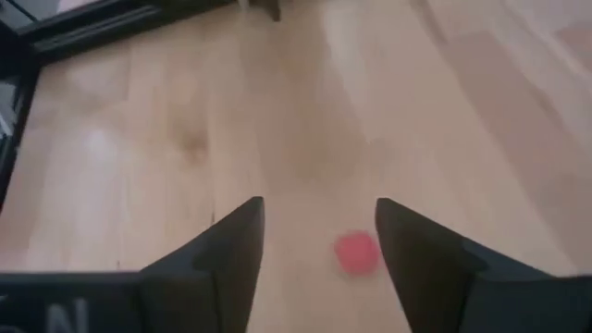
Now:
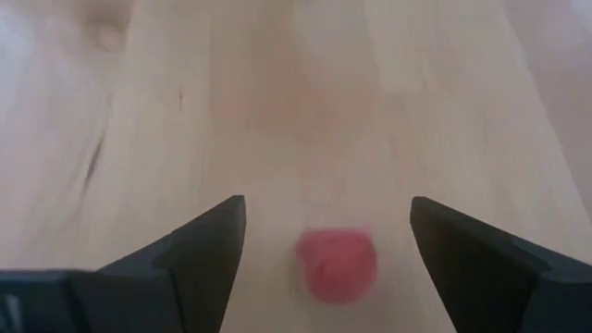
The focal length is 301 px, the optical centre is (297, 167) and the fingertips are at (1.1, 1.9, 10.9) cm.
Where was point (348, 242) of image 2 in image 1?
[358, 239]
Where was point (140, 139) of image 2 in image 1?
[233, 202]
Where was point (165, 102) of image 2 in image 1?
[240, 178]
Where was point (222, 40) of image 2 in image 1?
[263, 132]
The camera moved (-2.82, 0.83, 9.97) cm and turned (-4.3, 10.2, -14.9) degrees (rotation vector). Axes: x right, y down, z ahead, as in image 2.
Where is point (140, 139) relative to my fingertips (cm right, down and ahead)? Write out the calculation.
In image 1: (233, 202)
Lens distortion: small, but the point shifts too little to triangulate reliably
Depth ≈ 14.5 cm
Right of the camera = (x − centre x) × depth ÷ focal length = (140 − 297) × 14.5 ÷ 301 = -7.6 cm
Down from the camera = (y − centre y) × depth ÷ focal length = (139 − 167) × 14.5 ÷ 301 = -1.3 cm
From the fingertips = (right, down, depth) − fingertips = (-7.6, -1.3, 14.5) − (1.1, 1.9, 10.9) = (-8.7, -3.2, 3.6) cm
If I closed now, would that point be between the fingertips? no
